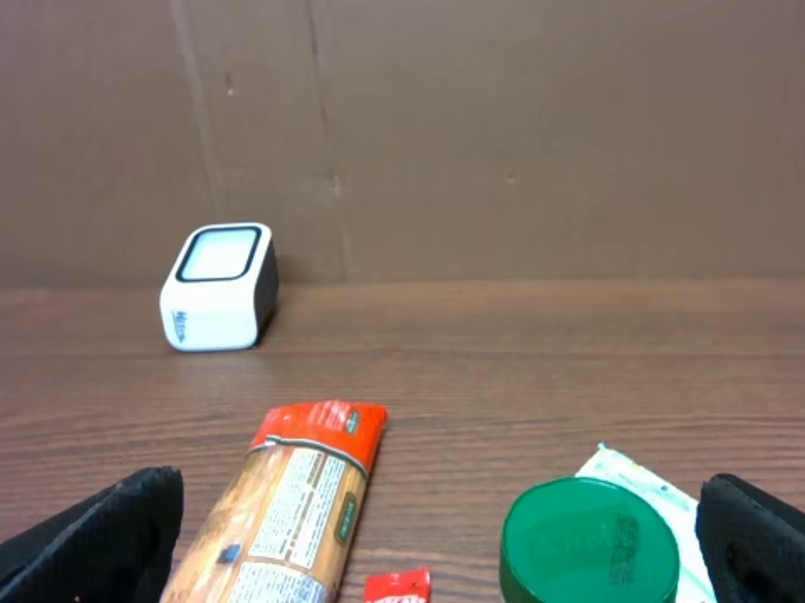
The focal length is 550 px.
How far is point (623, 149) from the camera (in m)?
0.57
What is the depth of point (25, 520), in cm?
33.8
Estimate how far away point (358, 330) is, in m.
0.54
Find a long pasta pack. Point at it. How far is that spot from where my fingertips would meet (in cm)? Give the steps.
Where the fingertips would meet: pixel (438, 498), depth ~ 9.5 cm
Long pasta pack: pixel (267, 555), depth ~ 26.1 cm
Ahead = object depth - fingertip depth = 26.1 - 9.5 = 16.6 cm
Right of the fingertips ~ -8.3 cm
Down from the fingertips ~ 8.9 cm
Total distance = sqrt(ahead**2 + right**2 + down**2) = sqrt(16.6**2 + (-8.3)**2 + 8.9**2) = 20.6 cm
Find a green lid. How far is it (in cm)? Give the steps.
Pixel: (587, 541)
Edges: (502, 540), (673, 540)
Span in pixels = 673 - 502 = 171 px
Physical span ~ 6.2 cm
Distance from the camera = focal length * physical span / span in pixels = 550 * 6.2 / 171 = 19.9 cm
